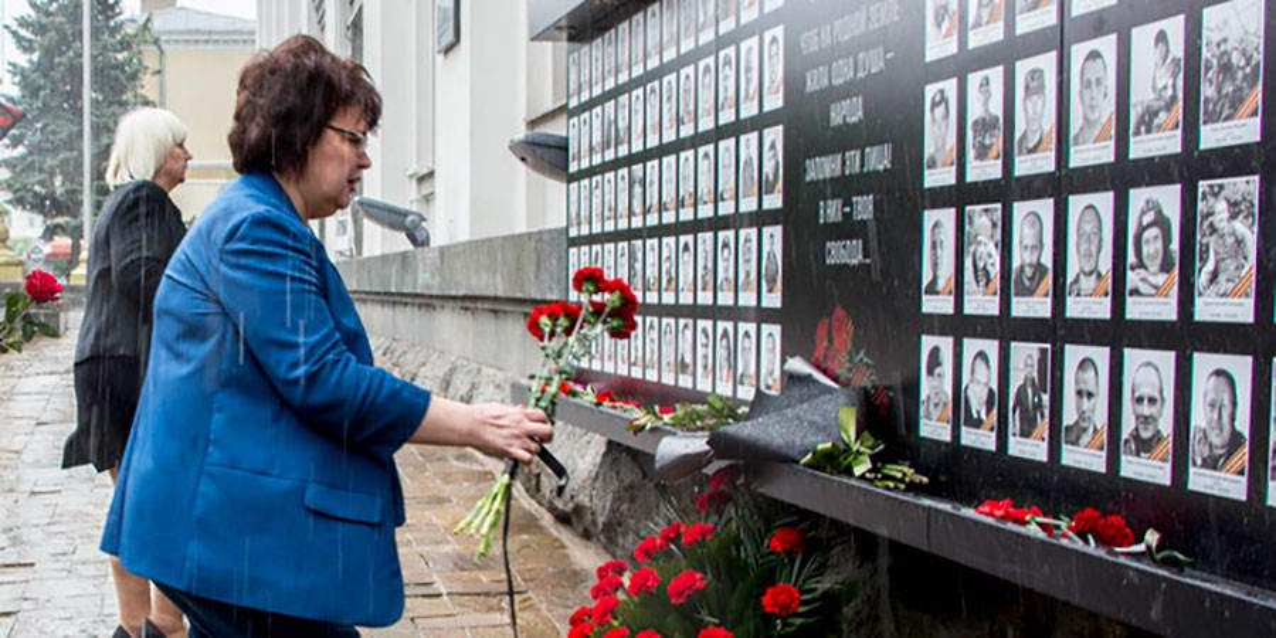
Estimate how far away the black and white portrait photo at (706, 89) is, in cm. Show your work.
Endpoints: (706, 57), (706, 130)
Real size ≈ 22.6 cm
Size in the image = 130 - 57 = 73 px
Focal length ≈ 1400 px
Distance = focal length · real size / size in the image = 1400 · 22.6 / 73 = 433.4 cm
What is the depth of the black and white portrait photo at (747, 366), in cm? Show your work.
Endpoints: (747, 322), (745, 400)
Real size ≈ 23.1 cm
Size in the image = √((747 - 745)² + (400 - 322)²) = 78 px
Distance = focal length · real size / size in the image = 1400 · 23.1 / 78 = 414.6 cm
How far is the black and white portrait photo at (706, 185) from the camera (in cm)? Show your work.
Endpoints: (705, 145), (705, 217)
Real size ≈ 22.8 cm
Size in the image = 217 - 145 = 72 px
Distance = focal length · real size / size in the image = 1400 · 22.8 / 72 = 443.3 cm
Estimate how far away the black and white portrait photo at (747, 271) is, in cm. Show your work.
Endpoints: (747, 227), (747, 306)
Real size ≈ 22.9 cm
Size in the image = 306 - 227 = 79 px
Distance = focal length · real size / size in the image = 1400 · 22.9 / 79 = 405.8 cm
